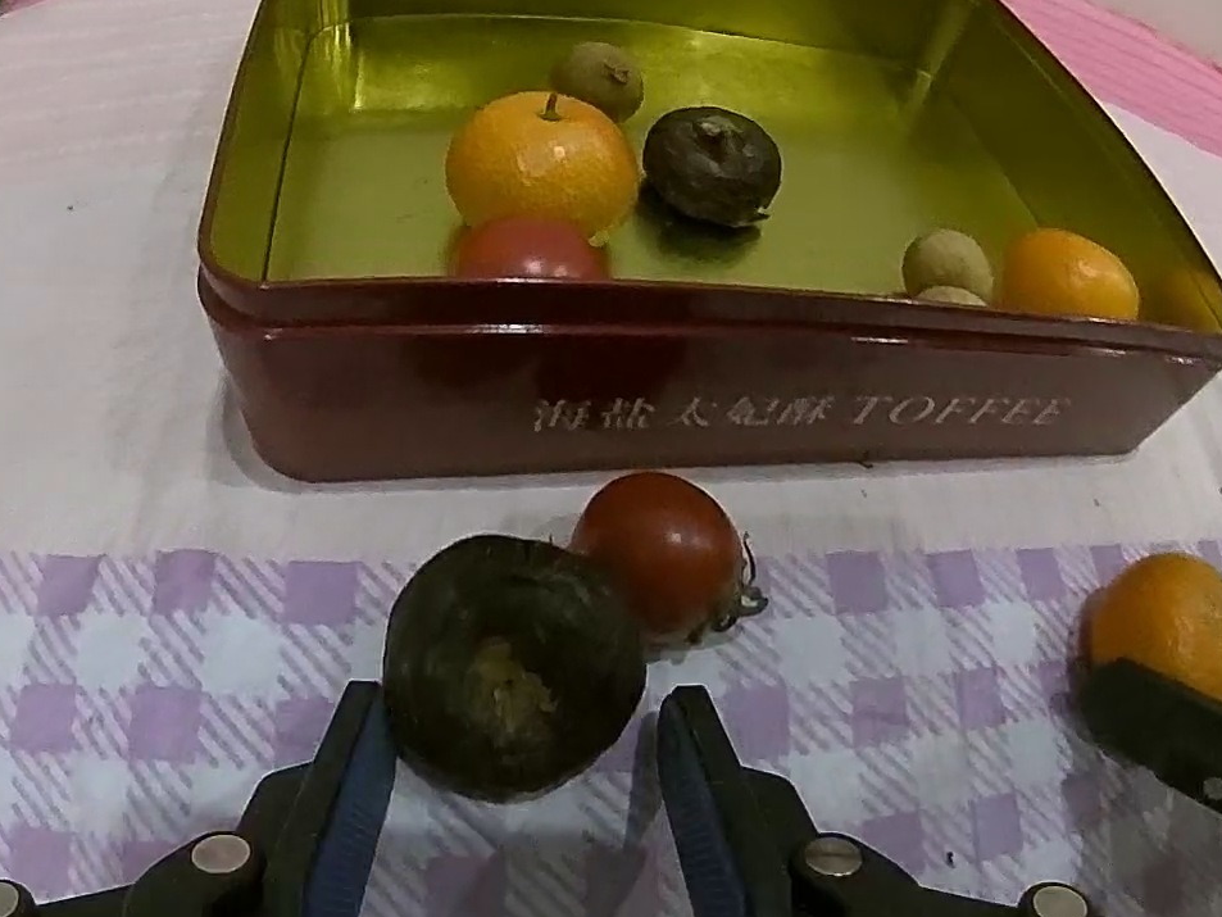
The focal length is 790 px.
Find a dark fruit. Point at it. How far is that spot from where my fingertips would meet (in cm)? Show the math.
Where the fingertips would meet: at (516, 702), depth: about 13.1 cm
Dark fruit: at (514, 663), depth: about 10.8 cm
Ahead = object depth - fingertip depth = 10.8 - 13.1 = -2.3 cm
Right of the fingertips: about 0.0 cm
Down from the fingertips: about -1.2 cm
Total distance = sqrt(ahead^2 + right^2 + down^2) = sqrt((-2.3)^2 + 0.0^2 + (-1.2)^2) = 2.6 cm
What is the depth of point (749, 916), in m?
0.071
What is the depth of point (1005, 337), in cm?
12.2
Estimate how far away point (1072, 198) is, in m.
0.191
